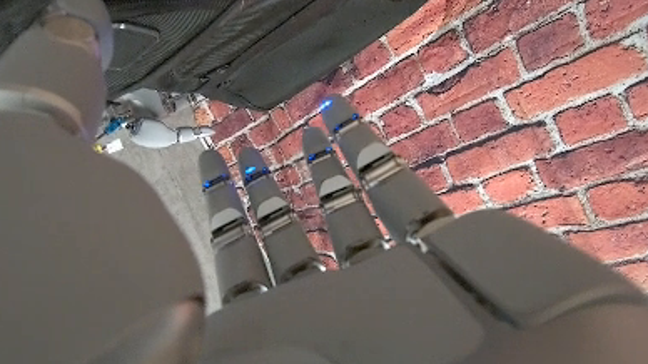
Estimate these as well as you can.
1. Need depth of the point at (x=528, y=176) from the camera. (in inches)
Around 29.1 in.
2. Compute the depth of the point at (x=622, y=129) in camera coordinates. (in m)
Around 0.642 m.
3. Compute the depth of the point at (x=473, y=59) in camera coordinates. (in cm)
Around 71.1 cm.
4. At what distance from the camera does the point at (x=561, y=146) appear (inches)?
Around 27.3 in.
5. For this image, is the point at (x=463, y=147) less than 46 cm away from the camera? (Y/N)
N.
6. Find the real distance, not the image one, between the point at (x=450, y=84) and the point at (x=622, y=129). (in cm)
Around 26.6 cm.
